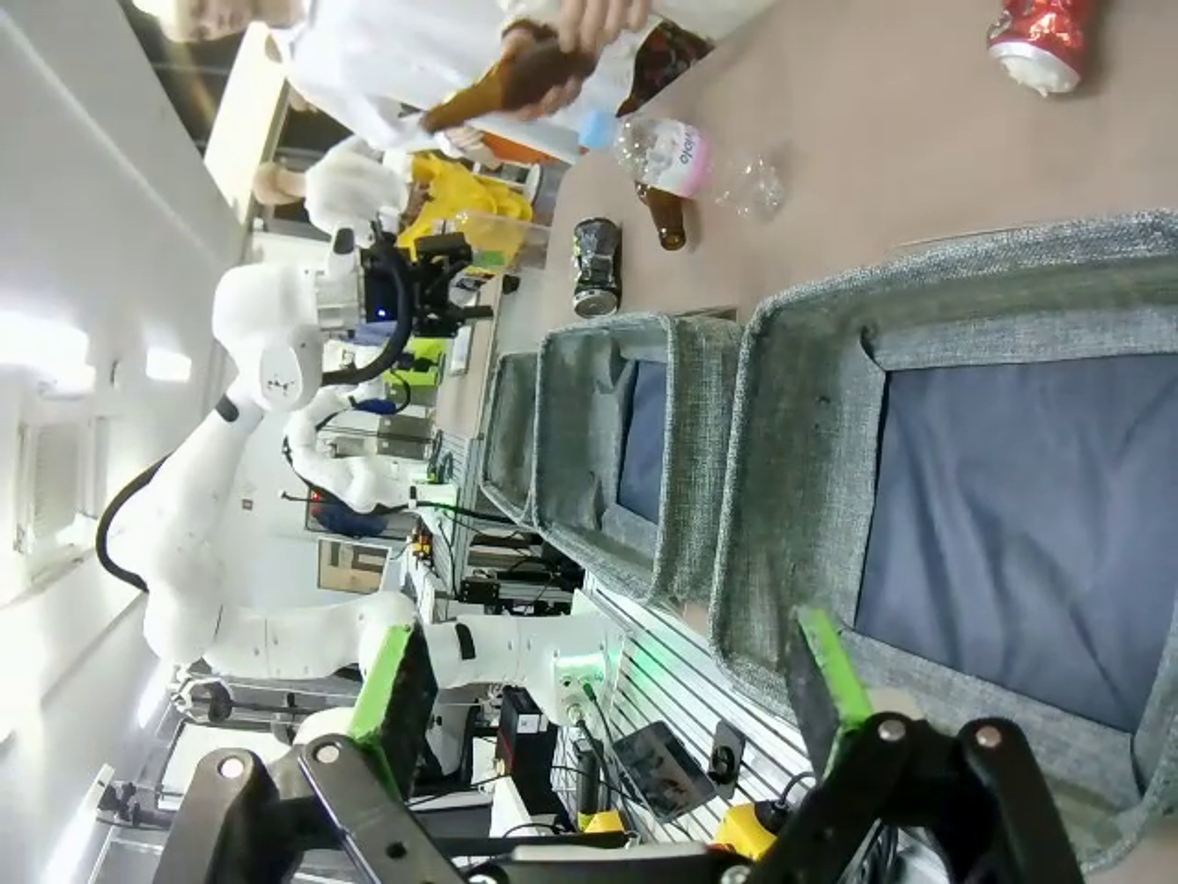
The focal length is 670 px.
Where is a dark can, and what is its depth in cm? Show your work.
Pixel: (595, 238)
Endpoints: (573, 267), (619, 267)
Size in pixels = 619 − 573 = 46 px
True size ≈ 6.0 cm
Depth = focal length × true size / size in pixels = 670 × 6.0 / 46 = 87.4 cm
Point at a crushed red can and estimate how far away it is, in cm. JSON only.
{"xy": [1037, 35], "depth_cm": 22.6}
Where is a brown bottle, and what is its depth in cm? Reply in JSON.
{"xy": [669, 210], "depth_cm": 64.5}
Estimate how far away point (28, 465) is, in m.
2.148
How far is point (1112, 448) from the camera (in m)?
0.232
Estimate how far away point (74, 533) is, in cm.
265.1
